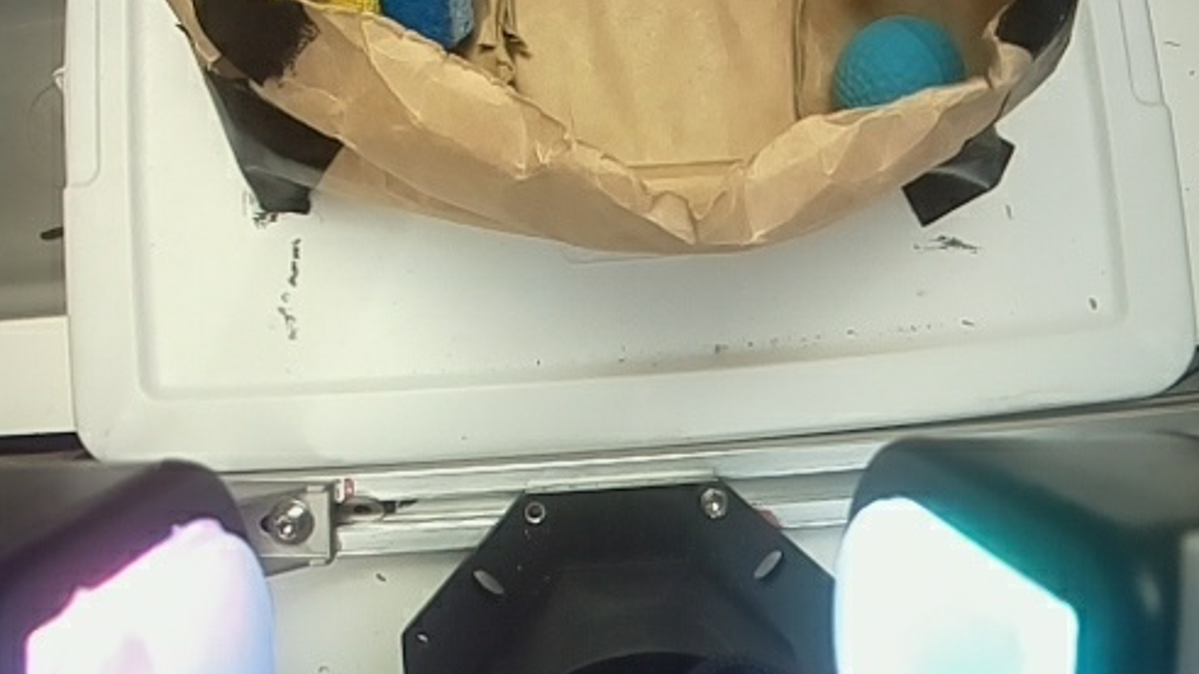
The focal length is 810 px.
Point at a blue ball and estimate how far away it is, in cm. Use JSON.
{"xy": [897, 57], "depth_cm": 24.1}
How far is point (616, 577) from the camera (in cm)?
25.0
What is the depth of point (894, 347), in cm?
27.9
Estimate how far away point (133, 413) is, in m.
0.29
